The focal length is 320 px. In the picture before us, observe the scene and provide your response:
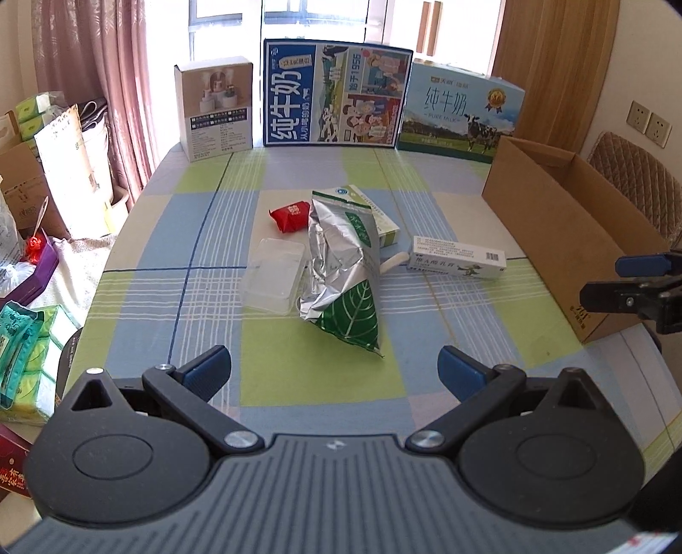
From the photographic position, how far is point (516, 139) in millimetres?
454

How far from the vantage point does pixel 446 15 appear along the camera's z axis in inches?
28.65

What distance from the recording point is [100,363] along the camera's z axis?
0.247 metres

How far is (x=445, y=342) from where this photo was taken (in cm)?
31.2

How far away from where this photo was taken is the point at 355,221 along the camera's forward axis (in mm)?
350

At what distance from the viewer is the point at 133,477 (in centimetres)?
4.1

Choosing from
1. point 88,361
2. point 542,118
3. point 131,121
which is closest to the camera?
point 88,361

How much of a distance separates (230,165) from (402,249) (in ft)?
1.134

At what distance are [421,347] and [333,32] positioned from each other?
207.5 cm

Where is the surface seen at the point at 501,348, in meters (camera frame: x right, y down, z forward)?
(0.182, 0.086, 0.309)

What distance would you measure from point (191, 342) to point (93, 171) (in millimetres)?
1289

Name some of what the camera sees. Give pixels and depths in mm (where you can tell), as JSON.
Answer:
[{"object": "clear plastic case", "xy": [273, 277]}, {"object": "open cardboard box", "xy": [571, 221], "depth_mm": 324}, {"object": "long white medicine box", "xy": [458, 258], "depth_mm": 358}, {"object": "red packet", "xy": [290, 215], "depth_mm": 405}, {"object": "white stick", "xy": [394, 262], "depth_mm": 367}]

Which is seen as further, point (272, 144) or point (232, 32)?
point (232, 32)

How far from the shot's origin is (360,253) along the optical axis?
11.99 inches

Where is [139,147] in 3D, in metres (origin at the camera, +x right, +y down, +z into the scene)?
(-0.971, -0.610, 1.279)

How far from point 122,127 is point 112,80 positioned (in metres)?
0.248

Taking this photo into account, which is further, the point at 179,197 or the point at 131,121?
the point at 131,121

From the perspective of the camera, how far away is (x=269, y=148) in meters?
0.596
